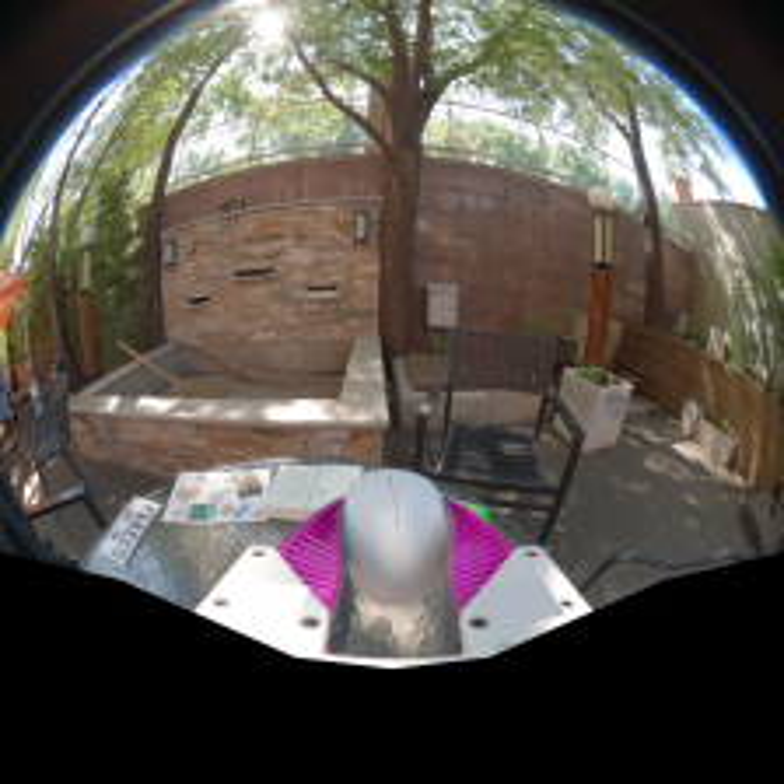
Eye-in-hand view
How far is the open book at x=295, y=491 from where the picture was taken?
48 cm.

